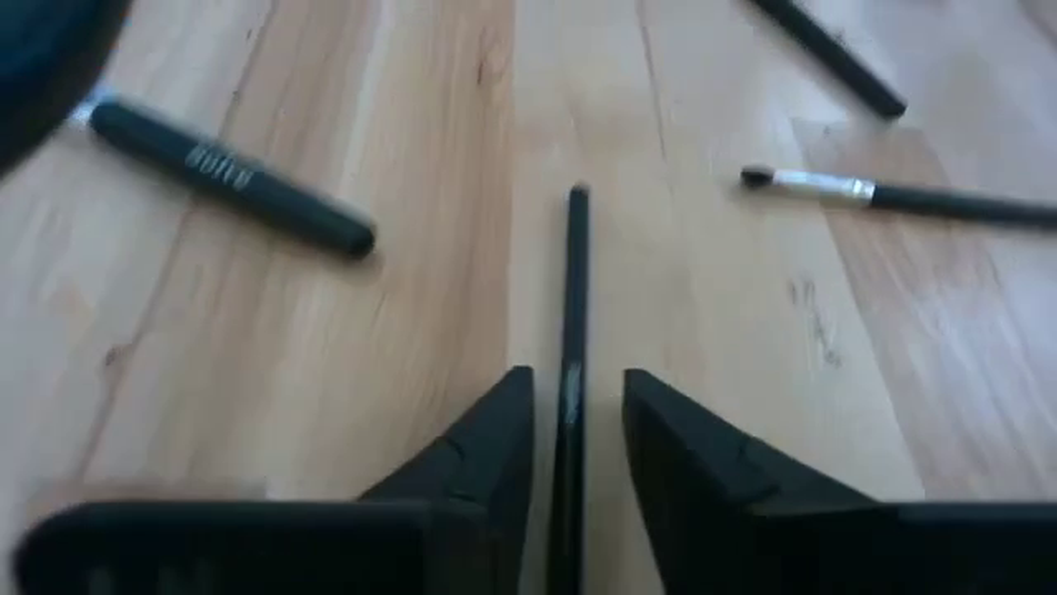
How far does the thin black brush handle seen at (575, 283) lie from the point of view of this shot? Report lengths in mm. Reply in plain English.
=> The thin black brush handle seen at (575, 283) lies at roughly 113 mm from the camera.
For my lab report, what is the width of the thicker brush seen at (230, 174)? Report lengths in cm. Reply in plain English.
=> The real-world width of the thicker brush seen at (230, 174) is close to 1.1 cm.
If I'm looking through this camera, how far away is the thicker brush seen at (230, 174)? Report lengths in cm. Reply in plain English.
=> Relative to the camera, the thicker brush seen at (230, 174) sits at a depth of 11.3 cm.
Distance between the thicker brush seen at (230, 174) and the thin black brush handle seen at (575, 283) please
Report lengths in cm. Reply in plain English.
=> The straight-line distance between the thicker brush seen at (230, 174) and the thin black brush handle seen at (575, 283) is 7.7 cm.
